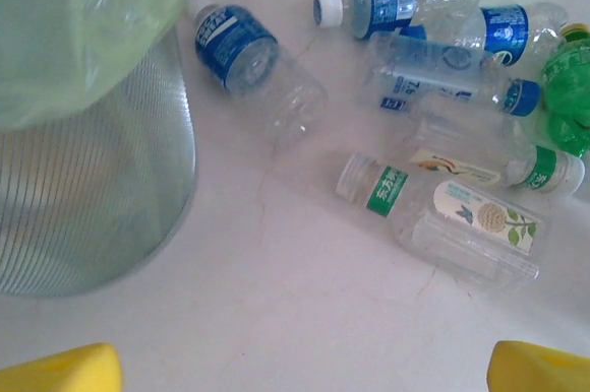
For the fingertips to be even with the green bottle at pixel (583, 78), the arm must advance 31 centimeters.
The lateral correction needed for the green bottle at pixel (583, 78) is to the right.
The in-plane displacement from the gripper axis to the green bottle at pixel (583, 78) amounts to 25 centimeters right and 3 centimeters up.
